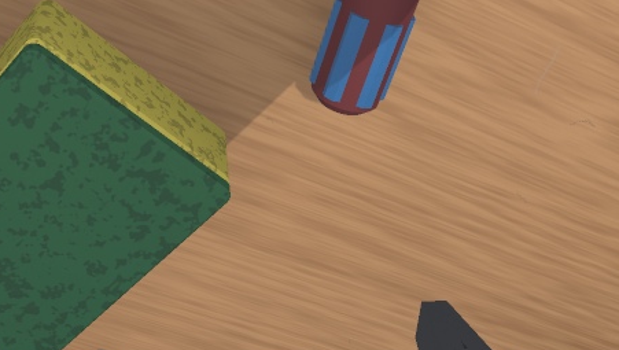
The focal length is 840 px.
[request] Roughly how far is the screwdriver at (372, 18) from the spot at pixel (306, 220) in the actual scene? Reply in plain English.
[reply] It comes to 8.9 cm.
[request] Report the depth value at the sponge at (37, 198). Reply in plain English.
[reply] Around 23.7 cm.
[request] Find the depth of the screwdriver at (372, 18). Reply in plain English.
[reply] The camera is 23.5 cm from the screwdriver at (372, 18).
